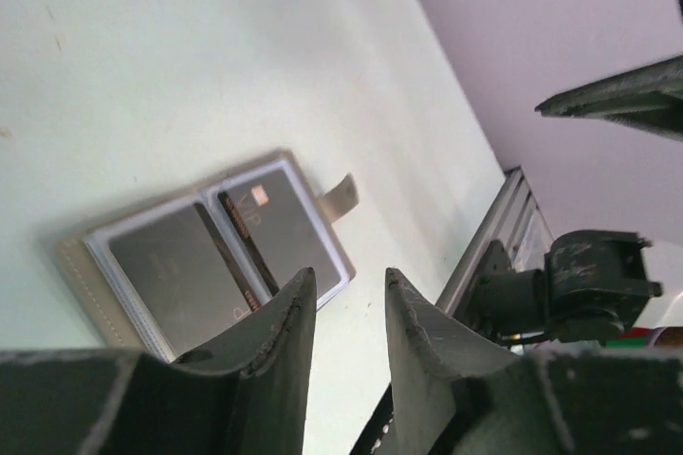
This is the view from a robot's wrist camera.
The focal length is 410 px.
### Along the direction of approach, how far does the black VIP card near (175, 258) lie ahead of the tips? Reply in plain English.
1.4 in ahead.

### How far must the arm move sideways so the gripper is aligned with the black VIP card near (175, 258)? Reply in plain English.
Close to 3.4 in to the left.

